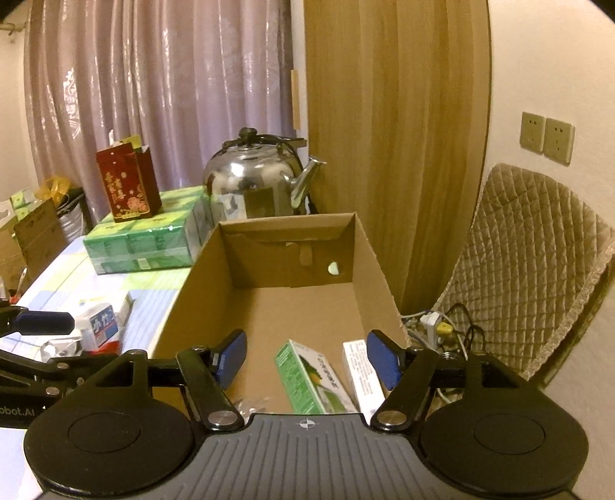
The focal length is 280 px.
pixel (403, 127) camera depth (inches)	24
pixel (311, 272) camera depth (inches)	18
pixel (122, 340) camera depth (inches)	15
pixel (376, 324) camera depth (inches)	12
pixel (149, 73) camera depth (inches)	43
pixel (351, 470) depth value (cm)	4
